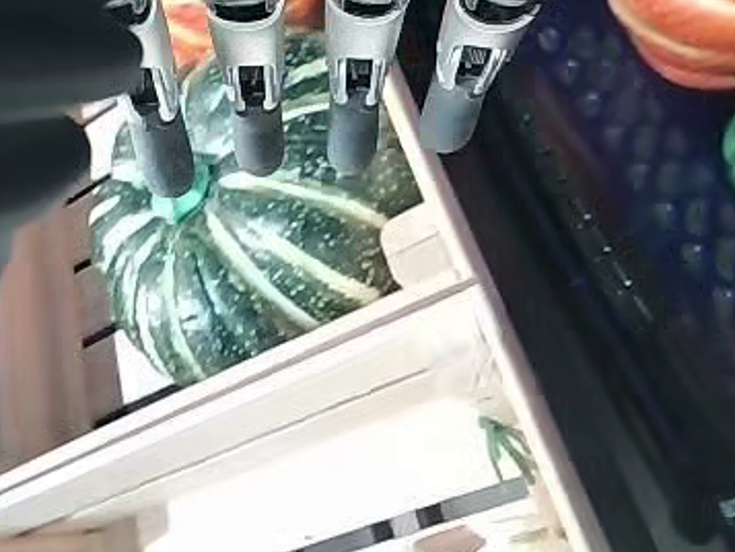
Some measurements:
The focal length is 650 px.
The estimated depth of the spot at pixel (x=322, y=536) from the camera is 39.5 cm.
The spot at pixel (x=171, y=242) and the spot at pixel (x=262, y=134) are 17.2 cm apart.
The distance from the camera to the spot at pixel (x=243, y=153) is 17.6 cm.
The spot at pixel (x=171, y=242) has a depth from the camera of 32.4 cm.
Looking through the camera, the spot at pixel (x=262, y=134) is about 16.9 cm away.
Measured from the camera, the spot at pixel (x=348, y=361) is 26.7 cm away.
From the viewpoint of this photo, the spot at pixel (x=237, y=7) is 13.3 cm away.
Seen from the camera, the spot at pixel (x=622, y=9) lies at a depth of 36.1 cm.
